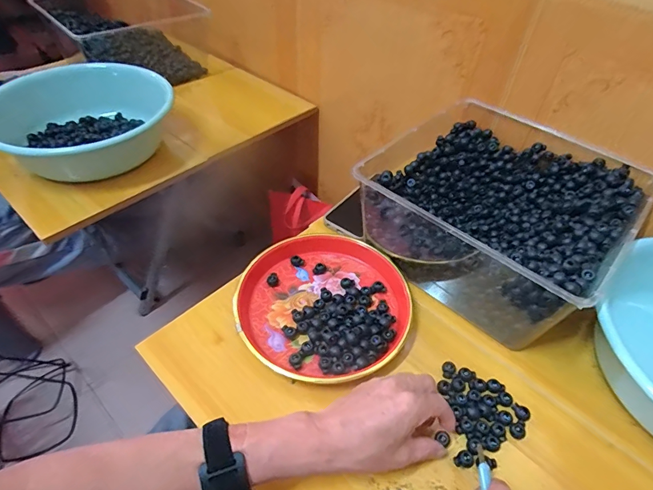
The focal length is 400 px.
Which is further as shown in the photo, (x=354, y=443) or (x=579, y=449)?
(x=579, y=449)

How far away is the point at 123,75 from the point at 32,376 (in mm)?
655

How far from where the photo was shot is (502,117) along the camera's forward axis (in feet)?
2.026

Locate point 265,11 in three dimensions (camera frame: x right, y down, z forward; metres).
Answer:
(-0.127, -0.489, 0.837)

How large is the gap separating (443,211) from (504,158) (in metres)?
0.124

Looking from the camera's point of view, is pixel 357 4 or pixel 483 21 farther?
pixel 357 4

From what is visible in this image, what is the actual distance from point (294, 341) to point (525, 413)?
0.881 feet

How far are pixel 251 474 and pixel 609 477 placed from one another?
355 mm

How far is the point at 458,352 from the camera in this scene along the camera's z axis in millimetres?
481

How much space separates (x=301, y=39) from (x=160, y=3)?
435 mm

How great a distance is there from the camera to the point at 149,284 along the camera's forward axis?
100.3cm

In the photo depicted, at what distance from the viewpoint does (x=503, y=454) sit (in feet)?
1.344

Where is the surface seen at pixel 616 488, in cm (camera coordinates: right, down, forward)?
(28.6, 24.0, 39.2)

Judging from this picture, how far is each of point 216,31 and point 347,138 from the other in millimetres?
405

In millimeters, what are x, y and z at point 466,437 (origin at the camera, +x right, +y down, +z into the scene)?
(147, 202, 419)

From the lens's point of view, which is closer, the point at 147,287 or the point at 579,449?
the point at 579,449

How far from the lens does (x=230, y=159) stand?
0.997 m

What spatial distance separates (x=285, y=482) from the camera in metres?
0.386

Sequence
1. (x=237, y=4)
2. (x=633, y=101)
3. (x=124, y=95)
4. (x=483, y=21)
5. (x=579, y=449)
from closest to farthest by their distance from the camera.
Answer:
(x=579, y=449) → (x=633, y=101) → (x=483, y=21) → (x=124, y=95) → (x=237, y=4)

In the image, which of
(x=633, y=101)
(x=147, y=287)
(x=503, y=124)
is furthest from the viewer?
(x=147, y=287)

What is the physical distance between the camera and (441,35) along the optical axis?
0.595 meters

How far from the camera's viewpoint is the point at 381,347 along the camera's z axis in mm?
471

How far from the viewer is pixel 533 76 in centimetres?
53.7
